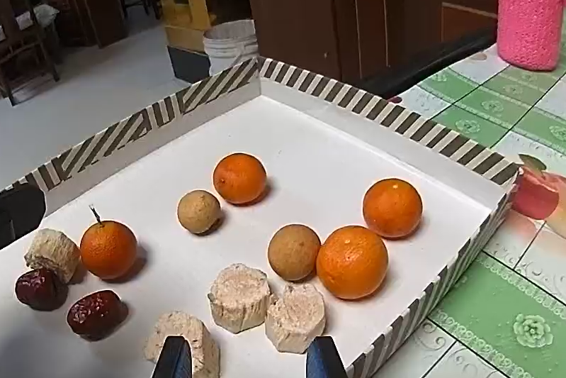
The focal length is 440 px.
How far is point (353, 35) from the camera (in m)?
1.354
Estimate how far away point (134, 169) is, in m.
0.305
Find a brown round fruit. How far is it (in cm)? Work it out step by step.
Location: (295, 246)
Opposite edges: (285, 278), (300, 224)
Size in pixels = √((300 − 285)² + (278 − 224)²) = 56 px
Physical size ≈ 2.7 cm
Distance from the camera = focal length × physical size ÷ size in pixels = 440 × 2.7 ÷ 56 = 21.2 cm
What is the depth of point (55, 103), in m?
2.544
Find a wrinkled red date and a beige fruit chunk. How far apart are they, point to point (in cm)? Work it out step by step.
Wrinkled red date: pixel (102, 310), depth ≈ 20.4 cm
Beige fruit chunk: pixel (239, 294), depth ≈ 19.6 cm
Offset across the image ≈ 6.8 cm
Depth offset = 20.4 − 19.6 = 0.8 cm
Distance = √(offset across the image² + depth offset²) = √(6.8² + 0.8²) = 6.8 cm
